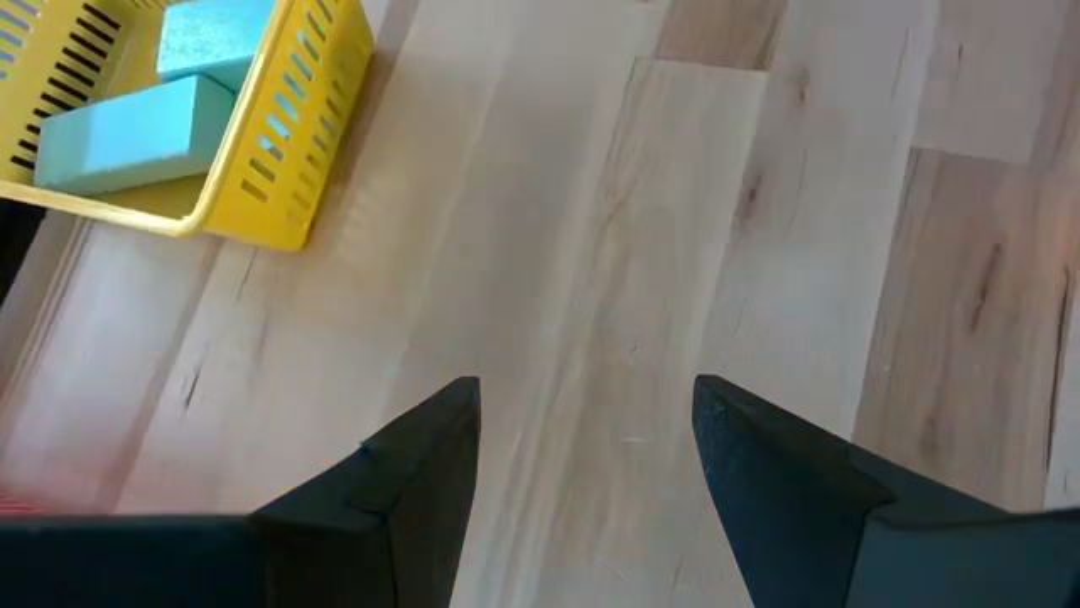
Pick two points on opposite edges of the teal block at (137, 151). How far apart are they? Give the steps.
True size ≈ 3.1 cm
Endpoints: (123, 97), (145, 182)
Size in the image = √((145 - 123)² + (182 - 97)²) = 88 px
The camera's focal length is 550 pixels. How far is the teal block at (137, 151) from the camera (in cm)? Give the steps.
Distance from the camera = focal length × true size / size in the image = 550 × 3.1 / 88 = 19.4 cm
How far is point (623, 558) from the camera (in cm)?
15.2
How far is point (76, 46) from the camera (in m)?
0.226
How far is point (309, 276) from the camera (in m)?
0.196
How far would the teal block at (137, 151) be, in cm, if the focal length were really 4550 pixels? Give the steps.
Distance from the camera = focal length × true size / size in the image = 4550 × 3.1 / 88 = 160.3 cm
